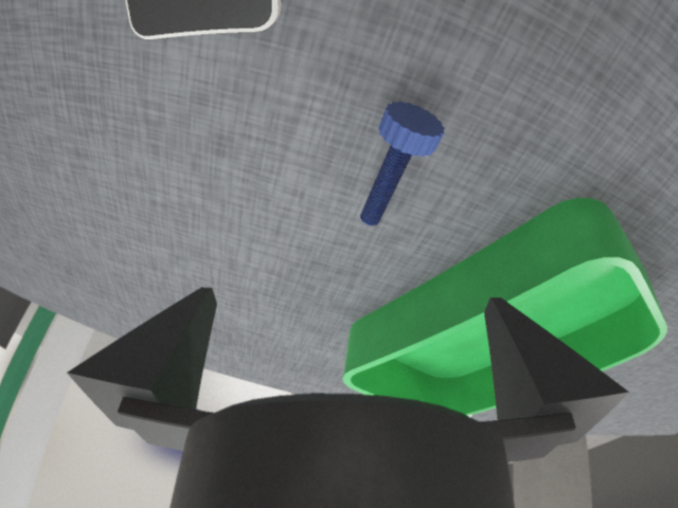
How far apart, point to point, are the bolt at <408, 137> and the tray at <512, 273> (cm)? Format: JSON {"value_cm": 10.7}
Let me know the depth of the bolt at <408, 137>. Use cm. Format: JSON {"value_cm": 15.4}
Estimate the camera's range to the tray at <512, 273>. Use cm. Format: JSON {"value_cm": 20.5}
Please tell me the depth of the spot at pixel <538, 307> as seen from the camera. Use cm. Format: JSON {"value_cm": 27.1}
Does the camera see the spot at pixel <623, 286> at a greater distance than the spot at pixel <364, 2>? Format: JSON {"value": true}
